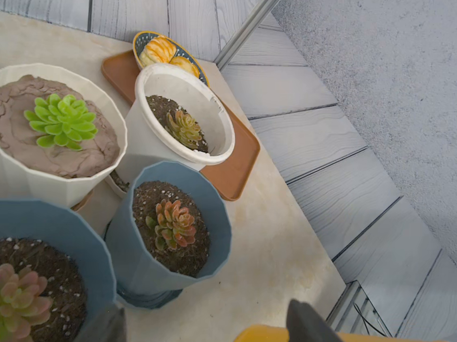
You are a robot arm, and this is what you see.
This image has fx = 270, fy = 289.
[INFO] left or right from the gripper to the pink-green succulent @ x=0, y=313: left
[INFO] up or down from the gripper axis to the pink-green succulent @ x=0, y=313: down
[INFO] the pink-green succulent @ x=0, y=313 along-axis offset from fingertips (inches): 2.6
